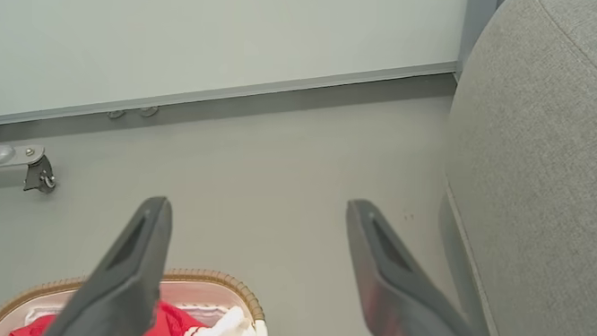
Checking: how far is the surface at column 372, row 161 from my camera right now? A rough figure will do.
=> 748 mm.
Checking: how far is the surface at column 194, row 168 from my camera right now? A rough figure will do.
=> 788 mm.
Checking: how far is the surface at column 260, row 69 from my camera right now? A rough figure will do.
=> 783 mm.
